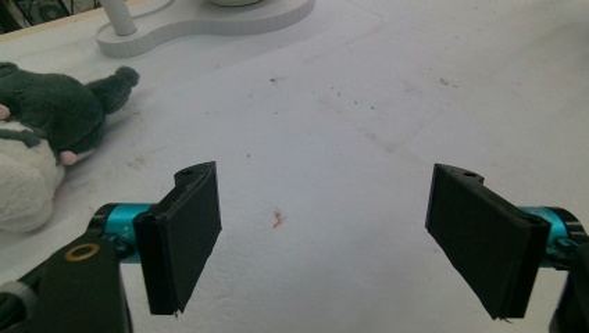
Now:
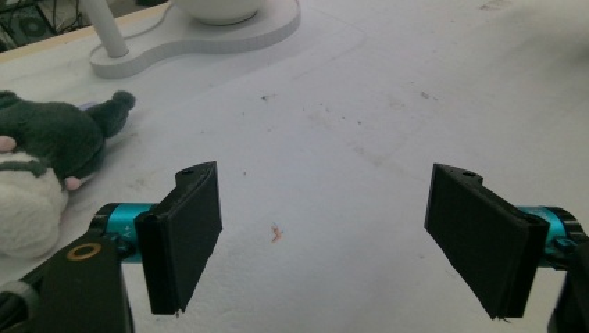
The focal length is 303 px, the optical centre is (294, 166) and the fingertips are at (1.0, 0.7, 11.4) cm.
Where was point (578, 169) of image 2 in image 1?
out of view
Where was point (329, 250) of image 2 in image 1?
[335, 238]
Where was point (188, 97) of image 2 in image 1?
[194, 77]
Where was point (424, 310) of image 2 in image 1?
[436, 307]
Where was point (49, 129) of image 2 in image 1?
[45, 100]
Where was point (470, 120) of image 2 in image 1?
[492, 108]
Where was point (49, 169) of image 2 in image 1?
[43, 140]
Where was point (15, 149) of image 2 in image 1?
[9, 118]
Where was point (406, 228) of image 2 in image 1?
[418, 218]
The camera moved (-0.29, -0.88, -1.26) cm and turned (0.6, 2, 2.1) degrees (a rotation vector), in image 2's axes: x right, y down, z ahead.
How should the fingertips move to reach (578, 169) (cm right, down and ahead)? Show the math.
Match in image 1: out of view, so can't triangulate
Depth by eye ≈ 21.3 cm
Right of the camera ≈ 20.2 cm
Down from the camera ≈ 0.2 cm
From the fingertips = (right, down, depth) - fingertips = (20.2, 0.2, 21.3) - (1.0, 0.7, 11.4) = (19.2, -0.5, 9.9) cm
Between the fingers? no
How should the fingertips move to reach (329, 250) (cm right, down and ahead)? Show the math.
Match in image 1: (335, 238)
Lens distortion: small
Without the rotation = (335, 238) rotated by (-0.6, -2, -2.1) degrees = (327, 240)
Shift in y = 240 - 250 = -10 px
Pixels from centre = 240 - 166 = 74 px
Depth = (focal length * move down - pixels from centre * move ahead) / shift = (303 * (-0.88) - 74 * (-1.26)) / (-10) = (-266.64 - (-93.24)) / (-10) = -173.4 / (-10) = 17.3 cm
Right of the camera = (x - centre x) * depth / focal length = (329 - 294) * 17.3 / 303 = 2.0 cm
Down from the camera = (y - centre y) * depth / focal length = (250 - 166) * 17.3 / 303 = 4.8 cm
From the fingertips = (right, down, depth) - fingertips = (2.0, 4.8, 17.3) - (1.0, 0.7, 11.4) = (1.0, 4.1, 5.9) cm
Between the fingers? no
